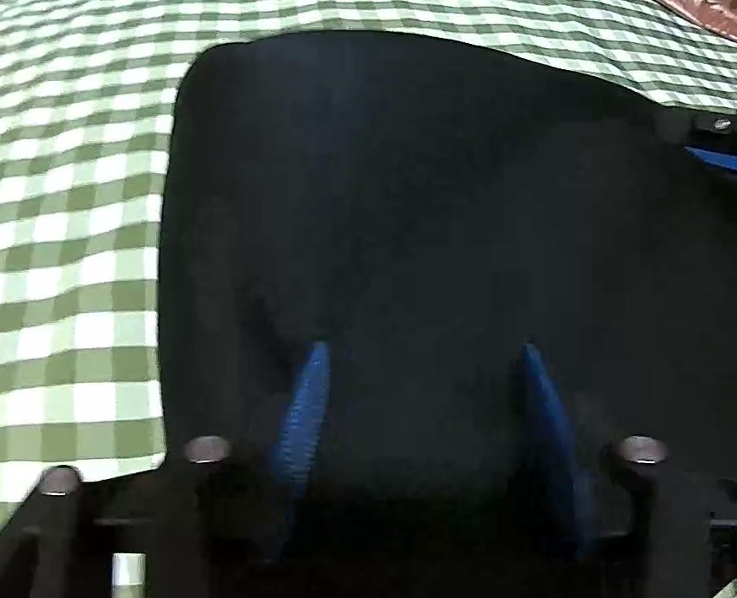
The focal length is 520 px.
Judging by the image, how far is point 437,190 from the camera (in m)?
0.182

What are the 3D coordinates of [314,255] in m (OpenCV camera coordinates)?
(-0.017, -0.014, 0.167)

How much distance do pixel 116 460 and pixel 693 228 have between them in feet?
0.772

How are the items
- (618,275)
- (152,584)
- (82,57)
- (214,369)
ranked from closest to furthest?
(152,584) → (214,369) → (618,275) → (82,57)

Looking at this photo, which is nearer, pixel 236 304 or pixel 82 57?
pixel 236 304

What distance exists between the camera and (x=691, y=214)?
186mm

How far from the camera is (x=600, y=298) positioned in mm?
165

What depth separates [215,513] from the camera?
0.235ft

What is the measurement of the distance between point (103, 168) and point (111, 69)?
0.097m

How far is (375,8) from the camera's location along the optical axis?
1.124ft

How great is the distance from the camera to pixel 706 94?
0.353 m

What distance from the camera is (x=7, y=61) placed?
10.98 inches

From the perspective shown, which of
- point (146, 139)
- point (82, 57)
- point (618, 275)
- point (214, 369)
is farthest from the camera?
point (82, 57)

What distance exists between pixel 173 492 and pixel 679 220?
201mm

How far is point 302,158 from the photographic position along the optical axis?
0.606 ft

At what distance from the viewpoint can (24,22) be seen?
30.9 centimetres

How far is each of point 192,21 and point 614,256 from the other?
1.025ft

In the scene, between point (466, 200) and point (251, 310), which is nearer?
point (251, 310)

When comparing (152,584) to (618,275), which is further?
(618,275)

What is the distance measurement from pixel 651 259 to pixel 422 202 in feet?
0.292

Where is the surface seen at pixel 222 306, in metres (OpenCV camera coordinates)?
(-0.045, 0.003, 0.156)

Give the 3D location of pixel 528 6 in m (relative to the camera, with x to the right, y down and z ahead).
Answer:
(0.134, -0.250, 0.380)

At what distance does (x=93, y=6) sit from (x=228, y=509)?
1.333ft
